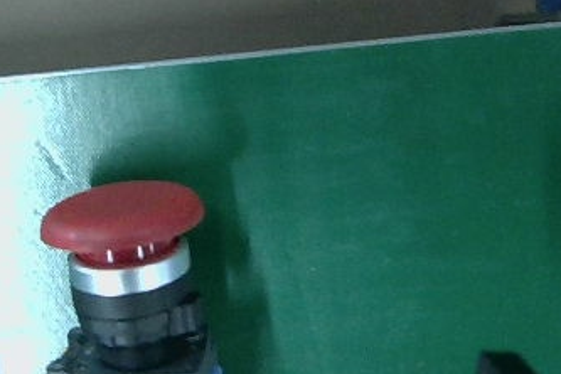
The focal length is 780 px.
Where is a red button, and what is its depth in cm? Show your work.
Position in the image: (125, 224)
Opposite edges: (40, 232), (201, 217)
Apparent size = sqrt((201 - 40)^2 + (232 - 217)^2) = 162 px
Actual size ≈ 4.0 cm
Depth = focal length * actual size / apparent size = 780 * 4.0 / 162 = 19.3 cm
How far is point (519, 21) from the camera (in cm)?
25.3
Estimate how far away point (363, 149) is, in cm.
19.9
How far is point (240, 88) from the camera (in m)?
0.20
